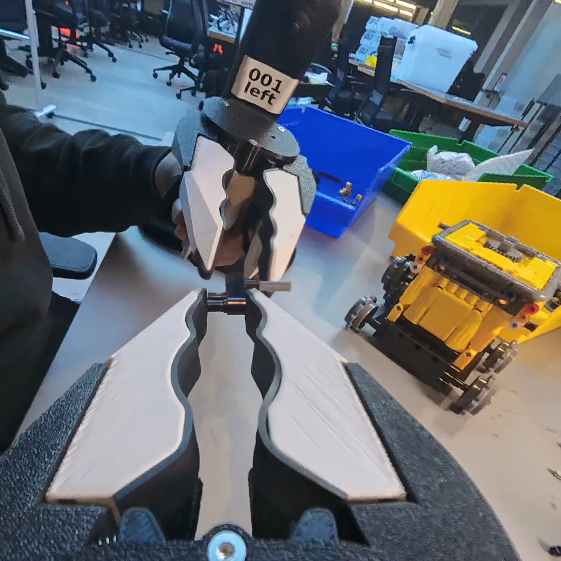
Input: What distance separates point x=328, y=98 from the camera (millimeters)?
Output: 4554
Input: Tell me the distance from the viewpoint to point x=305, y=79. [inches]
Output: 86.0
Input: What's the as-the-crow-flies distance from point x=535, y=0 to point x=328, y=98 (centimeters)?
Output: 304.9
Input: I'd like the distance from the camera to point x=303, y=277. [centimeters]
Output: 41.4
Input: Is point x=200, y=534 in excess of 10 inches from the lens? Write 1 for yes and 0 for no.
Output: 0
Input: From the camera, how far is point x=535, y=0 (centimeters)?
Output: 542.6
